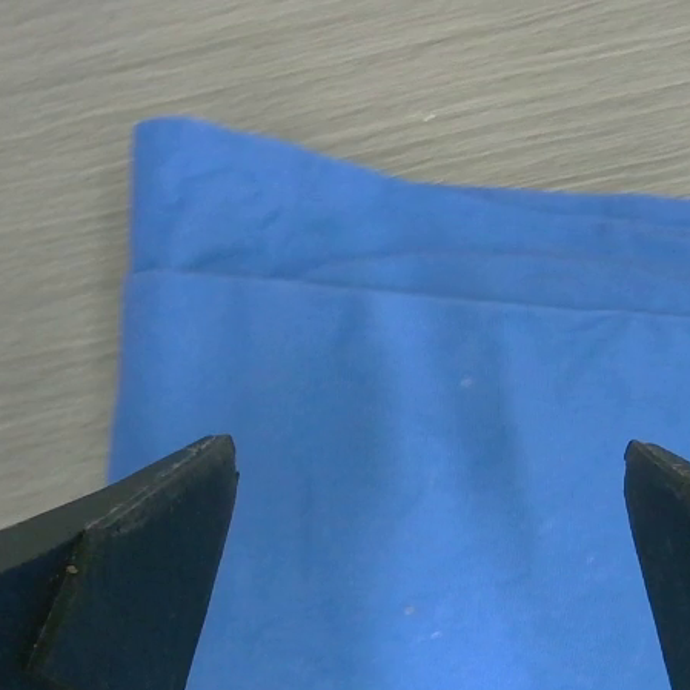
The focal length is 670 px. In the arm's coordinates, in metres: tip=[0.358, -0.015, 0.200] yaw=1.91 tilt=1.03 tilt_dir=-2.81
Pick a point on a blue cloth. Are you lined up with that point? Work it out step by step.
Blue cloth: pixel (432, 338)
Going straight down, the gripper lands at: (429, 463)
Error right in the picture ~ 0.001 m
Error up in the picture ~ 0.045 m
Picture right, in the arm's axes = (cos(yaw), sin(yaw)) = (cos(1.91), sin(1.91)) = (-0.333, 0.943)
Picture up, in the arm's axes = (-sin(yaw), cos(yaw)) = (-0.943, -0.333)
Move = error right * picture right + error up * picture up = 0.001 * (-0.333, 0.943) + 0.045 * (-0.943, -0.333) = (-0.043, -0.014) m
Target = tip + move = (0.358, -0.015) + (-0.043, -0.014) = (0.315, -0.029) m
Length of the move = sqrt((-0.043)**2 + (-0.014)**2) = 0.045 m
Lined up (within 0.02 m)? 0.045 >= 0.02, so no
